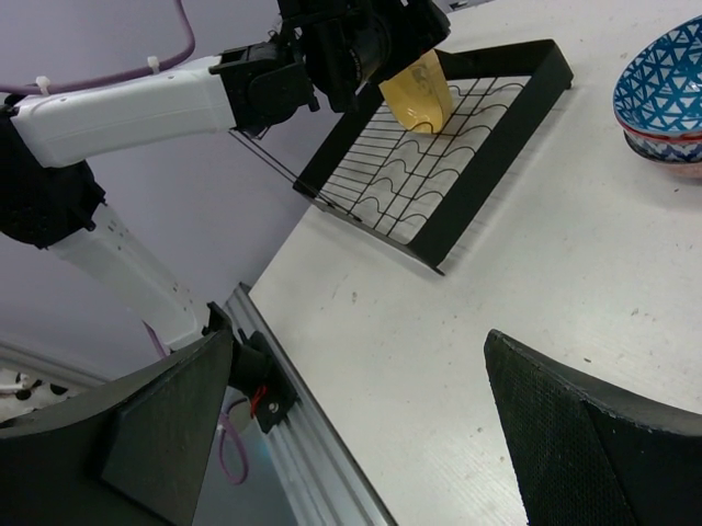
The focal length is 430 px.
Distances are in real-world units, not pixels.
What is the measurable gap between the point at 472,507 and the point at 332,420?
0.681 ft

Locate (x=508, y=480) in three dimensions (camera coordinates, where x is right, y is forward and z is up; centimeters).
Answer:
(11.8, 34.0, -16.8)

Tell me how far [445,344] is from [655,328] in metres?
0.19

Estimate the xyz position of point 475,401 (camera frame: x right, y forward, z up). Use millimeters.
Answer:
(106, 396, -121)

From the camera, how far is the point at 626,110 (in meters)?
0.34

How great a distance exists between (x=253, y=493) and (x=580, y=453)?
55.1 centimetres

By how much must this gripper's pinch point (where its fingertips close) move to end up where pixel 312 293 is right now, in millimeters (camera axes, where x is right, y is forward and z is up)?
(-75, 547, -20)

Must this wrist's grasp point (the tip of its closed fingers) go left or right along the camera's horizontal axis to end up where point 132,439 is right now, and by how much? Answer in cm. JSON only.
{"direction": "left", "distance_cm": 4.4}

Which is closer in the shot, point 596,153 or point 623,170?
point 623,170

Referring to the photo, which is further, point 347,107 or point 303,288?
point 303,288

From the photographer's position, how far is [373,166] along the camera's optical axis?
0.72 m

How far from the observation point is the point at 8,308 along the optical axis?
0.73 meters

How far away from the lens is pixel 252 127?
38.8cm

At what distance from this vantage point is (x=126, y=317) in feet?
2.69

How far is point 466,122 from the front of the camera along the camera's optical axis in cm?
58.9

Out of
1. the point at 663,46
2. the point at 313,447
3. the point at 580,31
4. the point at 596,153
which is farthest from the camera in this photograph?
the point at 580,31

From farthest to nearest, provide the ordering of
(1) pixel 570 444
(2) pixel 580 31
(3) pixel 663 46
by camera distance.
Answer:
1. (2) pixel 580 31
2. (3) pixel 663 46
3. (1) pixel 570 444

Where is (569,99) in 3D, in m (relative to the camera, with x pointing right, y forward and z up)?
(0.247, 0.502, 0.201)

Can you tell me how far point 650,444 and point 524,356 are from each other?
0.05m

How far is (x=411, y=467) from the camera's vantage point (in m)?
0.41

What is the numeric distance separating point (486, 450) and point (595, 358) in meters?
0.12

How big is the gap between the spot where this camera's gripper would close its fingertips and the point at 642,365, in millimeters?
272

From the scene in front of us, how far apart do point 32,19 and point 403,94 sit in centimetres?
55.5

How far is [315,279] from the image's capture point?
2.334 ft

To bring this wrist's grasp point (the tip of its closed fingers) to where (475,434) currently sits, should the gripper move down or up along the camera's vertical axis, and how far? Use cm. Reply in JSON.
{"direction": "down", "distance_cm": 12.8}

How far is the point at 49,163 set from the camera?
15.23 inches

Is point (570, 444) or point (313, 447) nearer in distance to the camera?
point (570, 444)
